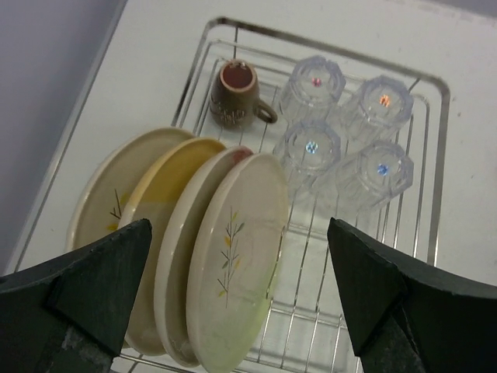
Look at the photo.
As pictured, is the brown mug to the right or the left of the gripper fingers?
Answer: left
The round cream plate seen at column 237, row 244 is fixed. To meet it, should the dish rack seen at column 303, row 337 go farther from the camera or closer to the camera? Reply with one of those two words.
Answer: closer
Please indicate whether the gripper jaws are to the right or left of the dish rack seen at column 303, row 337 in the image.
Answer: left
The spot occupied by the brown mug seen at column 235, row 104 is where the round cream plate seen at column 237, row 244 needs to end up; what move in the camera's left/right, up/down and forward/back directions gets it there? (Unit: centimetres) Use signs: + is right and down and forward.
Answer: (-1, -15, 9)
